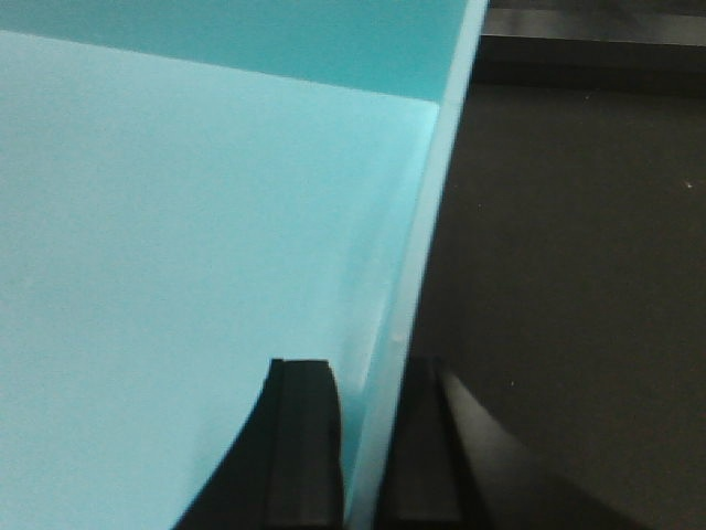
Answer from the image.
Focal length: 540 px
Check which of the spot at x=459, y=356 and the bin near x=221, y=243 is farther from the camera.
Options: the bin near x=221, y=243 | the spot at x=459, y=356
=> the spot at x=459, y=356
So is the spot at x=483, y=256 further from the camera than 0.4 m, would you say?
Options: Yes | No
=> Yes
